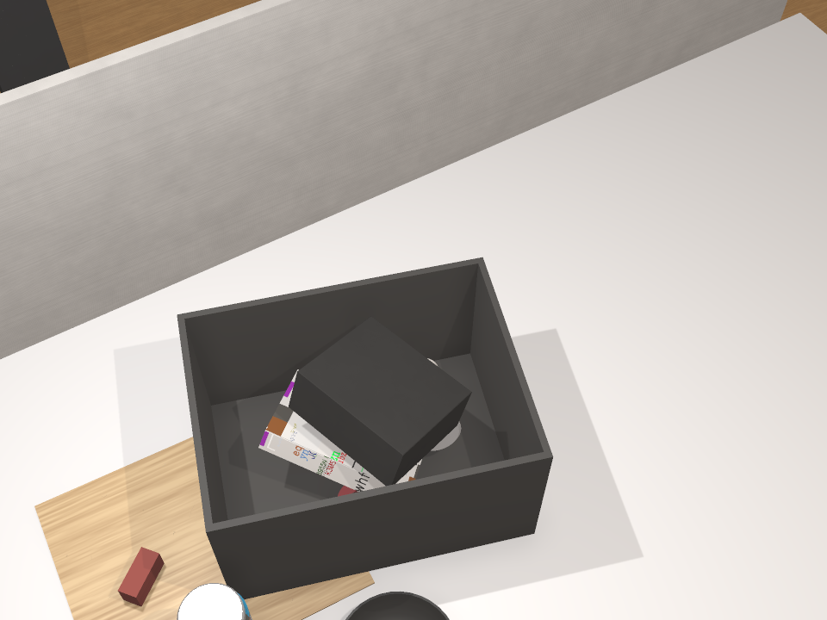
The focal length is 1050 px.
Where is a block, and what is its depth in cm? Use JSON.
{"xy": [140, 576], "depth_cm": 131.2}
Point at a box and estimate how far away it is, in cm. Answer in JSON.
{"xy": [378, 400], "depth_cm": 126.1}
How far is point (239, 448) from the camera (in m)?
1.451
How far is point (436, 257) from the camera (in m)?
1.652
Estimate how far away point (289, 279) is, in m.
1.627
